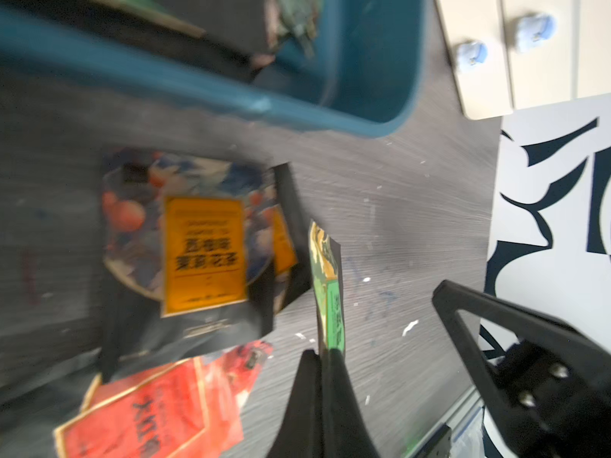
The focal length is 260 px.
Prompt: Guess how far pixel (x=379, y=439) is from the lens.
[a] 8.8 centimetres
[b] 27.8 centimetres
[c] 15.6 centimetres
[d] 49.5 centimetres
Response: b

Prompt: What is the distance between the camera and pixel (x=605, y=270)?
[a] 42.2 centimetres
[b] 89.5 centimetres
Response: a

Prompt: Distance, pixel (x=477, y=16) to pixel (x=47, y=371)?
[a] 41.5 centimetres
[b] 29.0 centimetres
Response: a

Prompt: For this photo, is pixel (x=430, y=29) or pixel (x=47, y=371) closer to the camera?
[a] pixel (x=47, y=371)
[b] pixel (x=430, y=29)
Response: a

